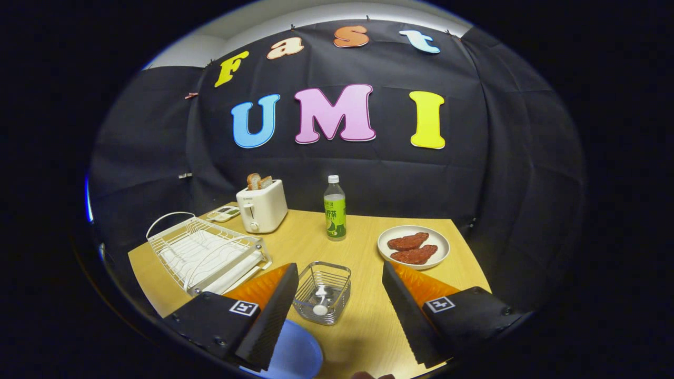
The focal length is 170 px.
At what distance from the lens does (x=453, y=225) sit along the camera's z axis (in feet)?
1.690

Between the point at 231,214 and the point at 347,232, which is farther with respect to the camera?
the point at 231,214

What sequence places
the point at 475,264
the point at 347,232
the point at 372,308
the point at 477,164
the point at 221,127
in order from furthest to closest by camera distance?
the point at 221,127 → the point at 477,164 → the point at 347,232 → the point at 475,264 → the point at 372,308

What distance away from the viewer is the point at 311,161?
732 mm

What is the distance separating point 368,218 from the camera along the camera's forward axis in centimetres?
63.7

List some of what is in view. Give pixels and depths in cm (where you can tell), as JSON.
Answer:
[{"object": "white toaster", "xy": [261, 206], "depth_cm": 50.5}, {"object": "small wire basket", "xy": [322, 292]}, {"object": "blue plate", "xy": [295, 358]}, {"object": "green-labelled bottle", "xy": [335, 209], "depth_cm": 46.4}, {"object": "white wire dish rack", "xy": [205, 253]}, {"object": "wooden table", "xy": [363, 331]}]

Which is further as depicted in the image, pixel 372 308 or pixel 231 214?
pixel 231 214

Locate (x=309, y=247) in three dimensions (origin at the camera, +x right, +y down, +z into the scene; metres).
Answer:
(-0.092, 0.166, 0.472)

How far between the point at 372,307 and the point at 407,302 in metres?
0.238

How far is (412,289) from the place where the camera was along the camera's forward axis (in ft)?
0.299

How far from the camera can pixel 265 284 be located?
0.098m

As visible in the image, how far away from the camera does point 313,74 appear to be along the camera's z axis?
0.589 m

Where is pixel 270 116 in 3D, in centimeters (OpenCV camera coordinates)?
(-33.9, -44.1, 69.1)

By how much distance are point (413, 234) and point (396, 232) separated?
55 millimetres

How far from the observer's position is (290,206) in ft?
2.727

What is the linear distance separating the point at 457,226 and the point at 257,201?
887mm

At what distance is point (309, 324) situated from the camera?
8.55 inches

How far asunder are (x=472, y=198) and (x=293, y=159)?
2.870 feet
